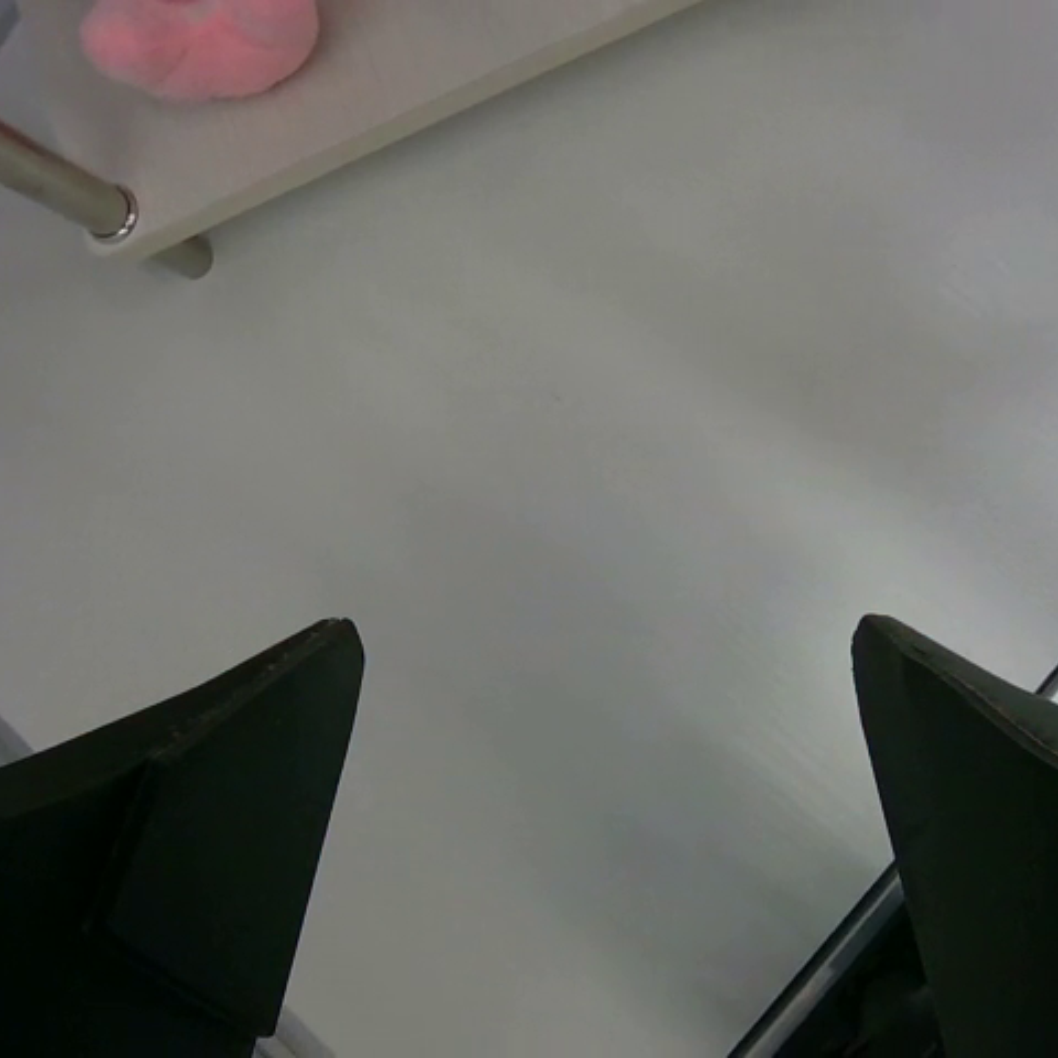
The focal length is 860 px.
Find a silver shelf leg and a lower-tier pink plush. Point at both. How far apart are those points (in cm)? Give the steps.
Silver shelf leg: pixel (14, 155), depth: about 36.9 cm
Lower-tier pink plush: pixel (201, 34), depth: about 37.1 cm
Gap in the image plane: about 9.7 cm
Depth gap = 37.1 - 36.9 = 0.2 cm
Total distance = sqrt(gap in the image plane^2 + depth gap^2) = sqrt(9.7^2 + 0.2^2) = 9.7 cm
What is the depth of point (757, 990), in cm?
41.5
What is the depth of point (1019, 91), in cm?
41.4
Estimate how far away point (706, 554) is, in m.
0.431
